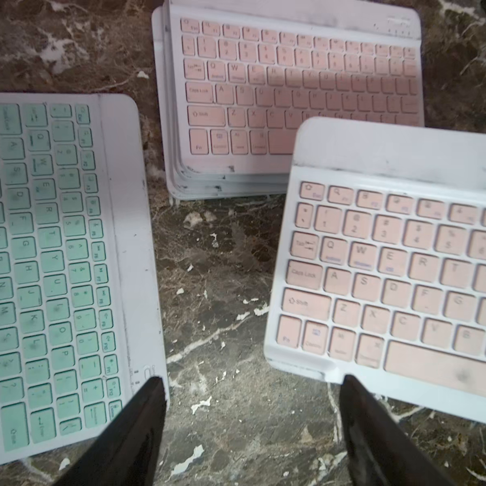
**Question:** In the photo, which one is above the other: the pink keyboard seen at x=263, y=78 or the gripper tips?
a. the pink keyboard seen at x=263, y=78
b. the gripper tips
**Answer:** a.

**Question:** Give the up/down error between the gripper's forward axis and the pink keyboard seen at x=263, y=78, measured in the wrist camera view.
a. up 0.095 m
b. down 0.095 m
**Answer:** a.

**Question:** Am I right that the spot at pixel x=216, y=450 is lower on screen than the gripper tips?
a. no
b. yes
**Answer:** b.

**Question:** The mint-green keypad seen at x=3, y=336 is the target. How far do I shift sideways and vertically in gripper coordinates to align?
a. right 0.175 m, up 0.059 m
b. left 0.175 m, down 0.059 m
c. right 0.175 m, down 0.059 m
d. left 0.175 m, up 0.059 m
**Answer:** b.

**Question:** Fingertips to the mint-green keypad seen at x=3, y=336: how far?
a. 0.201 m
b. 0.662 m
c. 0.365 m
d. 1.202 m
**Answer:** a.

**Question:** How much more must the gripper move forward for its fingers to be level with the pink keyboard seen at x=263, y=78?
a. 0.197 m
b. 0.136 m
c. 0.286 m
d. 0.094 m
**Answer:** a.

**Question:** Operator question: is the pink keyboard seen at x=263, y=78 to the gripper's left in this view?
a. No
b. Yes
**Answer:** a.

